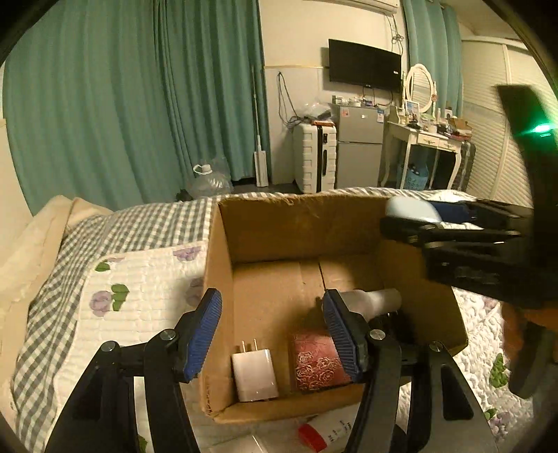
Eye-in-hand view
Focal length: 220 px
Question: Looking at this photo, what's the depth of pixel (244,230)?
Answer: Roughly 23.1cm from the viewpoint.

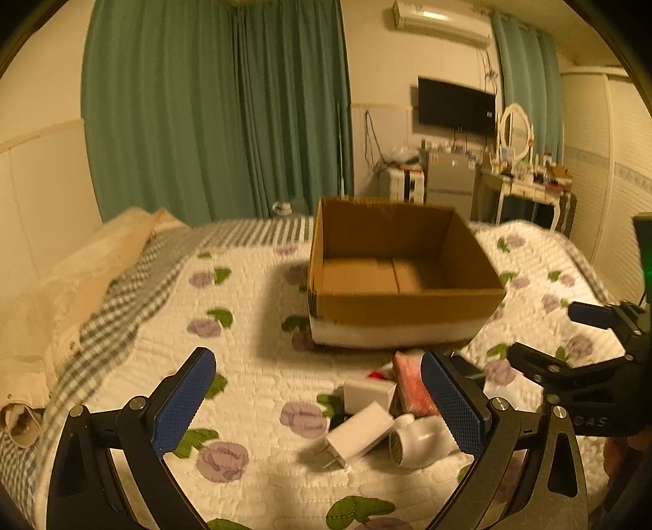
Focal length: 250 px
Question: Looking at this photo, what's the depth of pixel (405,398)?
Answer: Roughly 19.3cm from the viewpoint.

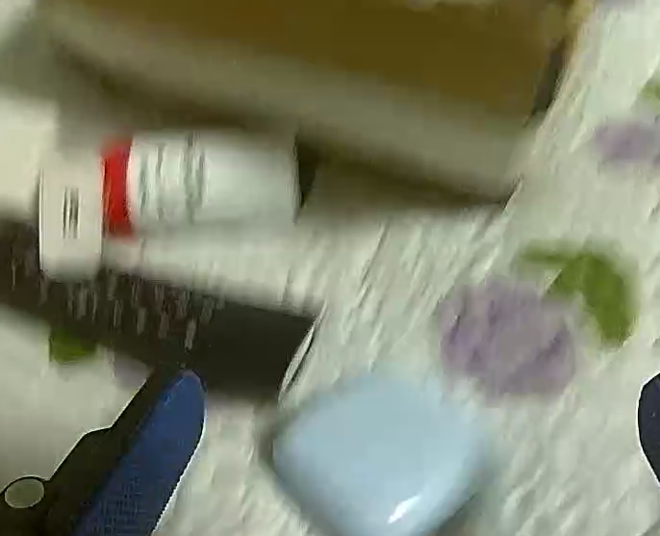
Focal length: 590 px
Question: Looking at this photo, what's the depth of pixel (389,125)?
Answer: Roughly 18.3cm from the viewpoint.

